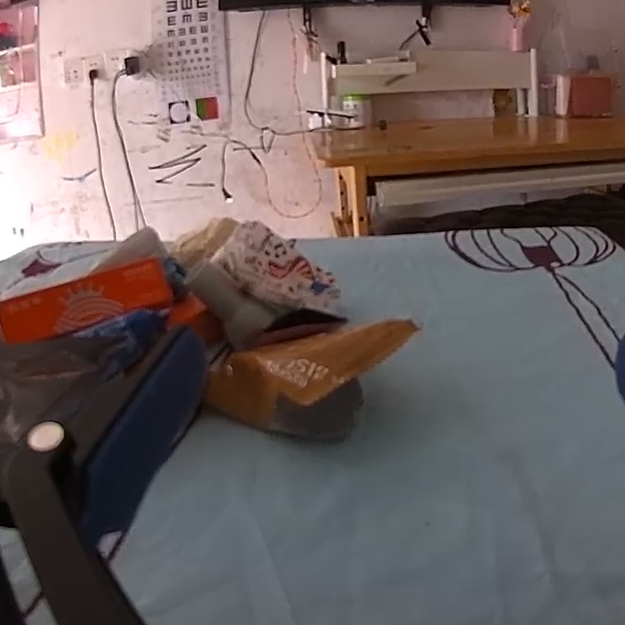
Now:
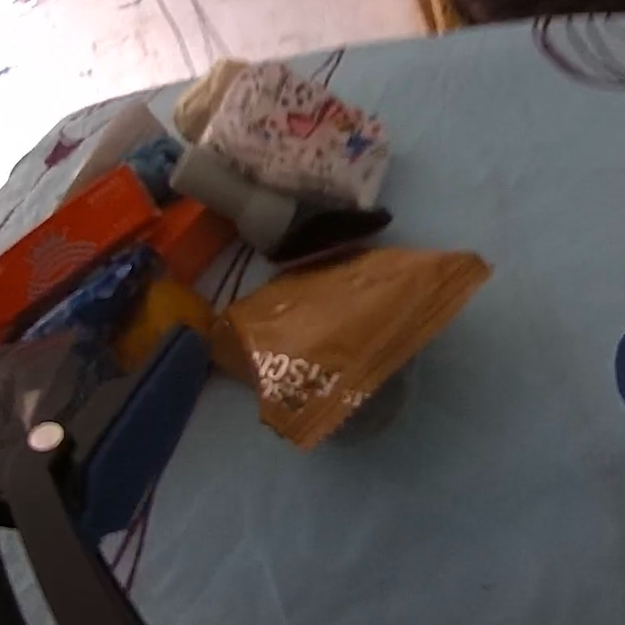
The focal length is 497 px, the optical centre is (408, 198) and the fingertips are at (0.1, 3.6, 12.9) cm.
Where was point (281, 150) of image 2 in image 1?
[266, 279]
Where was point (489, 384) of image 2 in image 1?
[415, 418]
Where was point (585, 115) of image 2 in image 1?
[480, 286]
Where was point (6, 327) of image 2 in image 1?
[28, 346]
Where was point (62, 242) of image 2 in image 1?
[96, 296]
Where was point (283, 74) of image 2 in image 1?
[267, 234]
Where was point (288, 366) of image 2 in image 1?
[294, 362]
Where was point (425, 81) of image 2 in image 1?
[361, 263]
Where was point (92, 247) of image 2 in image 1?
[120, 307]
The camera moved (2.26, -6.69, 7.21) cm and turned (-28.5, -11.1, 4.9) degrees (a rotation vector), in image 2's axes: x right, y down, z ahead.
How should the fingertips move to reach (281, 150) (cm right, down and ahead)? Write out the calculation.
Match in image 1: (266, 279)
Lens distortion: small
With the camera's turn undone = (266, 279) rotated by (28.5, 11.1, -4.9) degrees = (361, 34)
Shift in y = 34 - 150 = -116 px
Pixels from centre = 34 - 198 = -164 px
Depth = (focal length * move down - pixels from centre * move ahead) / shift = (497 * (-6.69) - (-164) * 7.21) / (-116) = (-3324.93 - (-1182.44)) / (-116) = -2142.49 / (-116) = 18.5 cm
Right of the camera = (x - centre x) * depth / focal length = (281 - 408) * 18.5 / 497 = -4.7 cm
Down from the camera = (y - centre y) * depth / focal length = (150 - 198) * 18.5 / 497 = -1.8 cm
From the fingertips = (right, down, depth) - fingertips = (-4.7, -1.8, 18.5) - (0.1, 3.6, 12.9) = (-4.8, -5.4, 5.6) cm
Between the fingers? no
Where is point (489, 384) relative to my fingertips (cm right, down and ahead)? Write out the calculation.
Match in image 1: (415, 418)
Lens distortion: large, but it mostly cancels out here
With the camera's turn undone = (415, 418) rotated by (28.5, 11.1, -4.9) degrees = (517, 154)
Shift in y = 154 - 384 = -230 px
Pixels from centre = 154 - 198 = -44 px
Depth = (focal length * move down - pixels from centre * move ahead) / shift = (497 * (-6.69) - (-44) * 7.21) / (-230) = (-3324.93 - (-317.24)) / (-230) = -3007.69 / (-230) = 13.1 cm
Right of the camera: about 2.3 cm
Down from the camera: about 5.2 cm
From the fingertips = (right, down, depth) - fingertips = (2.3, 5.2, 13.1) - (0.1, 3.6, 12.9) = (2.2, 1.6, 0.2) cm
Between the fingers? maybe
